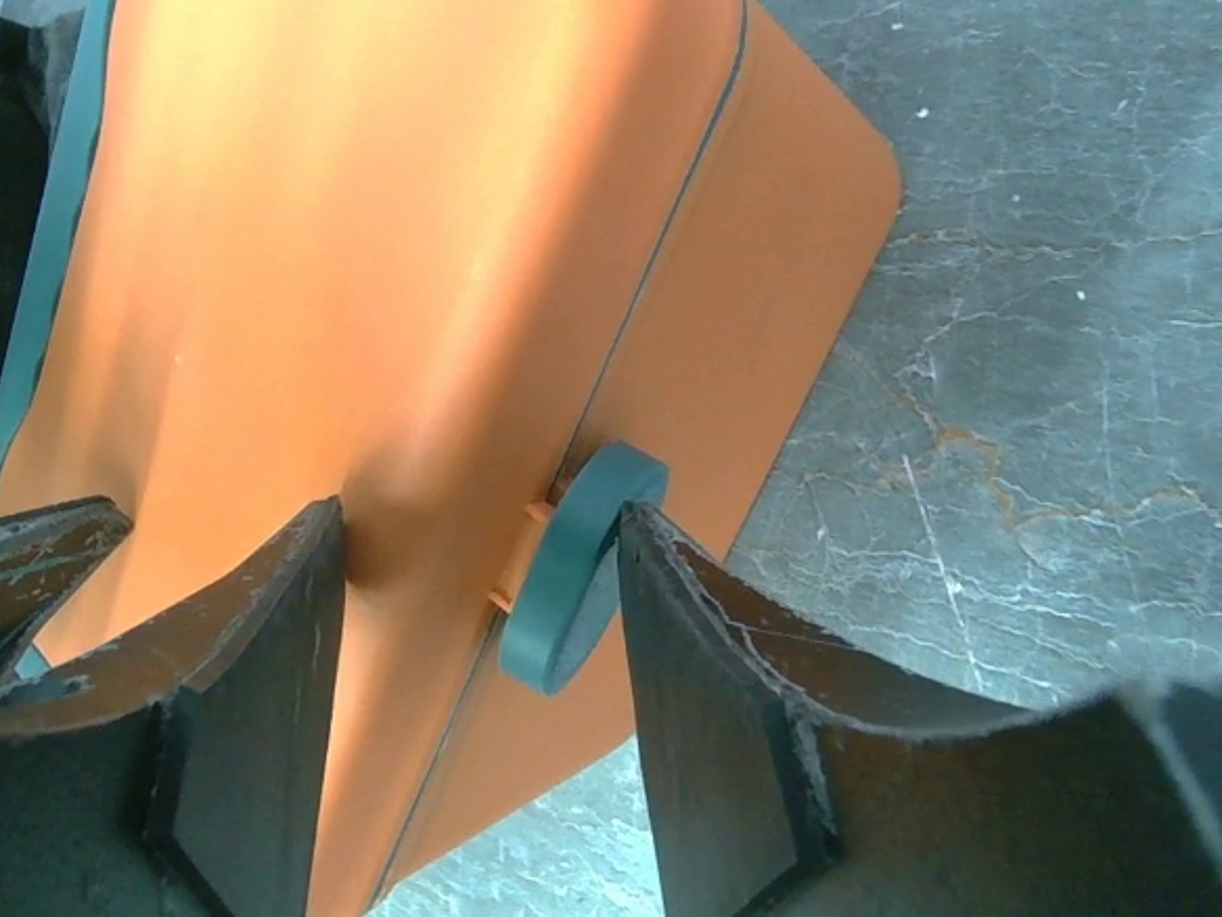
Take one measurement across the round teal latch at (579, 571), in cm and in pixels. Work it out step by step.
Physical size ~ 4.5 cm
Endpoints: (531, 687), (633, 446)
Apparent size = sqrt((633 - 531)**2 + (687 - 446)**2) = 262 px
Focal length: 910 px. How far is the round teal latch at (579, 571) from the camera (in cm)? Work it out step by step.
Depth = focal length * physical size / apparent size = 910 * 4.5 / 262 = 15.6 cm
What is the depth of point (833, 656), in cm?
8.4
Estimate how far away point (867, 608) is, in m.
0.249
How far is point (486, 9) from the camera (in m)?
0.134
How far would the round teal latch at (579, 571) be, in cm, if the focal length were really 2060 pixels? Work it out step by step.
Depth = focal length * physical size / apparent size = 2060 * 4.5 / 262 = 35.4 cm
